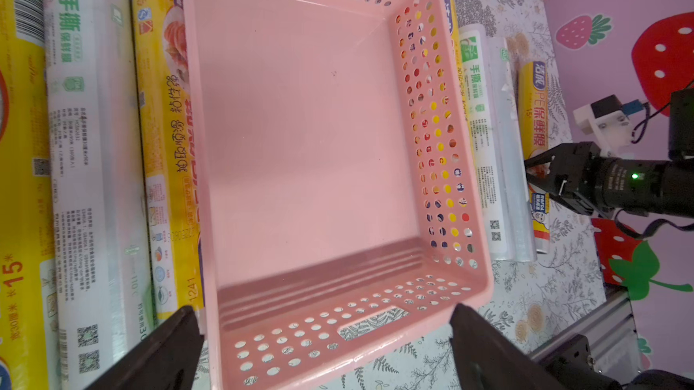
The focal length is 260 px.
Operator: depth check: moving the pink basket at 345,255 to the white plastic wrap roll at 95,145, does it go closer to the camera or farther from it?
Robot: closer
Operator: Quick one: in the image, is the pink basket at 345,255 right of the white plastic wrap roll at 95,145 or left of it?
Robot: right
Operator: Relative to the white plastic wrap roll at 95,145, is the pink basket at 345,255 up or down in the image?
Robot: down
